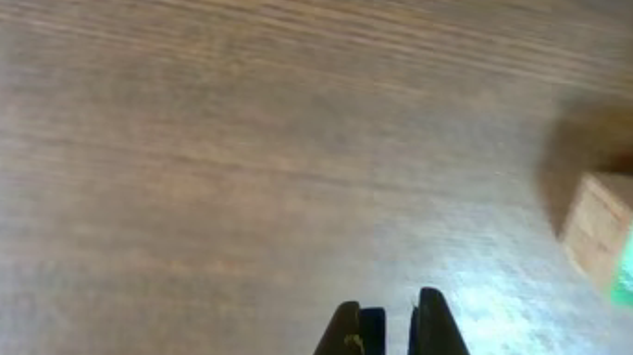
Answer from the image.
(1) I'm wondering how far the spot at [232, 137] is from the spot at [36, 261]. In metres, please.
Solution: roughly 0.070m
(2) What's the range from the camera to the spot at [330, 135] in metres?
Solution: roughly 0.178m
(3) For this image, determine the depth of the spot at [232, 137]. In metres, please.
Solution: roughly 0.177m
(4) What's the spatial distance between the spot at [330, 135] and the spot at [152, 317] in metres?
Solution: roughly 0.083m
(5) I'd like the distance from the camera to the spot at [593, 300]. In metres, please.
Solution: roughly 0.213m
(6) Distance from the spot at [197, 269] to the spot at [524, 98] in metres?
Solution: roughly 0.114m
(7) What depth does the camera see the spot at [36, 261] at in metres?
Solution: roughly 0.190m
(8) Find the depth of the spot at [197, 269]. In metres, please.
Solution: roughly 0.195m
